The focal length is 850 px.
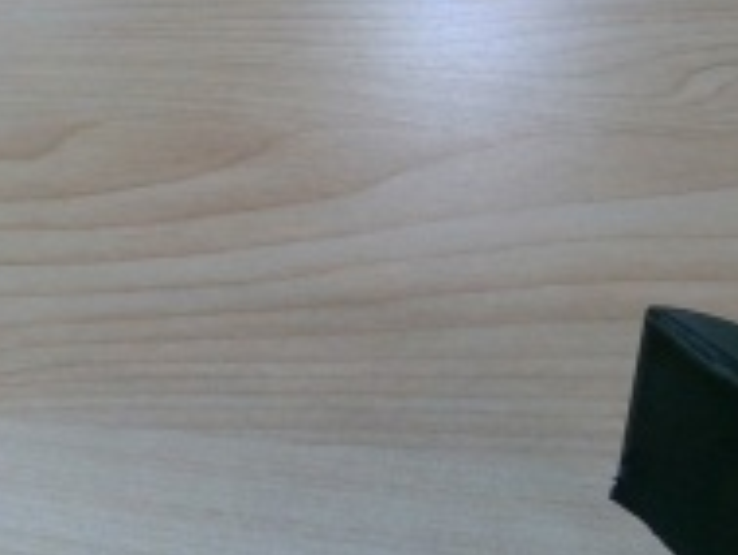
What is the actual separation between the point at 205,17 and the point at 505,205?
105 mm

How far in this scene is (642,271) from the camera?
0.185 m

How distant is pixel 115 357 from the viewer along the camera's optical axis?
0.168 metres

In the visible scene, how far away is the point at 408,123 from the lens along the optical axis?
21.3 cm

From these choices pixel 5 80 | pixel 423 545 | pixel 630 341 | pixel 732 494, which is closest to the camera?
pixel 732 494

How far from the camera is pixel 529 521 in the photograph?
0.151 m

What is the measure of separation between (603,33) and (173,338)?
0.141m

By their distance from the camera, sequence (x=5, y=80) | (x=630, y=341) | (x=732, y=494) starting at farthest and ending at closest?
(x=5, y=80) → (x=630, y=341) → (x=732, y=494)

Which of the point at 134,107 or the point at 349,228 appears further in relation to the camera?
the point at 134,107

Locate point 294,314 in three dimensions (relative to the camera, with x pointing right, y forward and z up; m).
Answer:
(-0.016, 0.176, -0.008)

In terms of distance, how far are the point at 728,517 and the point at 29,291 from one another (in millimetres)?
143

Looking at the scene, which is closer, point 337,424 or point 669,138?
point 337,424

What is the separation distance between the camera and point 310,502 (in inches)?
5.93

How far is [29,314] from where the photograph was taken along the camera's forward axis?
174 mm

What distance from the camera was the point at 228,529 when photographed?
5.78 inches

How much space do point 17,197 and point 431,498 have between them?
119mm

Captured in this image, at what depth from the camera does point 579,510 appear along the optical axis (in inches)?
6.00

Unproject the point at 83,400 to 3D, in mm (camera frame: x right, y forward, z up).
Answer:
(-56, 161, -24)

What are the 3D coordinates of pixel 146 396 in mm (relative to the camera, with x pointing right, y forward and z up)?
(-44, 162, -23)

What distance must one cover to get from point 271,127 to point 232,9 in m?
0.052

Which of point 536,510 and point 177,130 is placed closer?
point 536,510

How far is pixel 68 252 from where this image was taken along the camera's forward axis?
0.185 m

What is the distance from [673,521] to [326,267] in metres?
0.104
